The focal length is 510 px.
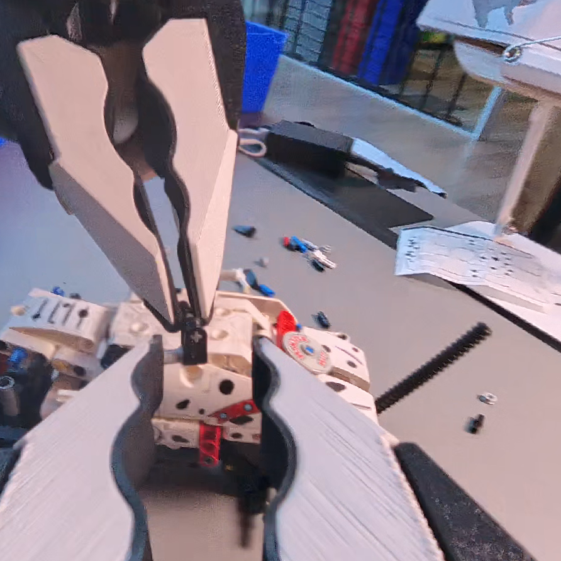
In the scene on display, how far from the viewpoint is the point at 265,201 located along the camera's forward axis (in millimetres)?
565

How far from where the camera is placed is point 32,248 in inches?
15.24

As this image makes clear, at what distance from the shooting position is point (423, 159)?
352.2cm

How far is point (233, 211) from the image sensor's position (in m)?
0.529

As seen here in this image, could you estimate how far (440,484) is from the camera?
3.37 inches

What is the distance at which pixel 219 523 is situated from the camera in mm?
217

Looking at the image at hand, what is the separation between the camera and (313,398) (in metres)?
0.108
